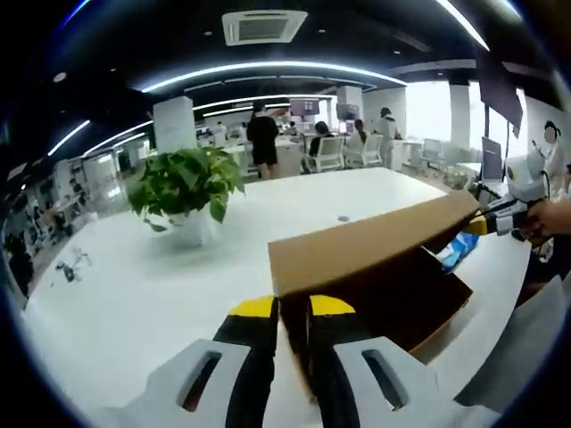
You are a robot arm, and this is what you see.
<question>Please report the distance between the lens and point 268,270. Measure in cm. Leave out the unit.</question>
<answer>42.9</answer>
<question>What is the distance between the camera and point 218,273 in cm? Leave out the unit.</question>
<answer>42.4</answer>
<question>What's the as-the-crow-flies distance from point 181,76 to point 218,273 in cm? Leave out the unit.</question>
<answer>441.0</answer>
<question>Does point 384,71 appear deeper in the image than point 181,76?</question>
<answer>yes</answer>
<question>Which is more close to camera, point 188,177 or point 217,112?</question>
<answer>point 188,177</answer>
